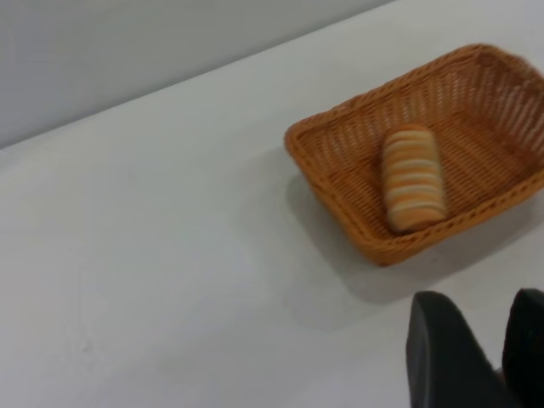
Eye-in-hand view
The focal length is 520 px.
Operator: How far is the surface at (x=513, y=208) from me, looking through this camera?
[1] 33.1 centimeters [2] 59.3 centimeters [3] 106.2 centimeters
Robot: [2] 59.3 centimeters
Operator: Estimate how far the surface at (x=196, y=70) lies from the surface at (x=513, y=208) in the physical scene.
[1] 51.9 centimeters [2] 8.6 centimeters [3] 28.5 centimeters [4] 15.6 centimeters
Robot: [1] 51.9 centimeters
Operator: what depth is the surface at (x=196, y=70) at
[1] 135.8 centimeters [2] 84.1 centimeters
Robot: [2] 84.1 centimeters
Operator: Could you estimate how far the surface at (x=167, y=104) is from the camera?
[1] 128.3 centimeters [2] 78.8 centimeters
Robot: [2] 78.8 centimeters
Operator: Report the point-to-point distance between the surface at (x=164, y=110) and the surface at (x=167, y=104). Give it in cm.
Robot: 1.4 centimeters.
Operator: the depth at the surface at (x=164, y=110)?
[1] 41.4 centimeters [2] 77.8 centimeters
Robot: [2] 77.8 centimeters
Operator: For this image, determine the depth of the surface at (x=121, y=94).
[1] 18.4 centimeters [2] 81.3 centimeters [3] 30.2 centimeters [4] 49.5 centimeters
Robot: [2] 81.3 centimeters
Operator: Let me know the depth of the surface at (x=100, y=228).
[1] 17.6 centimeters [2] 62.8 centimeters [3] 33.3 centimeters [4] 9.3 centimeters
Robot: [2] 62.8 centimeters
